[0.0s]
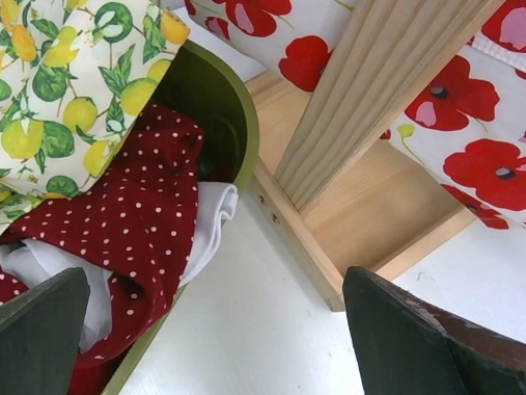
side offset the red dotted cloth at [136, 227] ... 44 mm to the left
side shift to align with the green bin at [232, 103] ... 11 mm to the right
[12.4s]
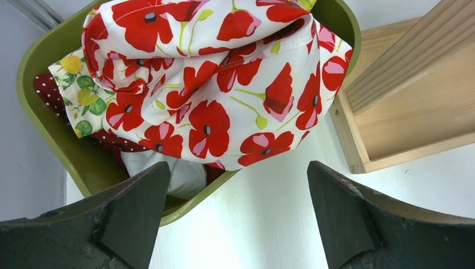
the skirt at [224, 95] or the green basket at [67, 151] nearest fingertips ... the skirt
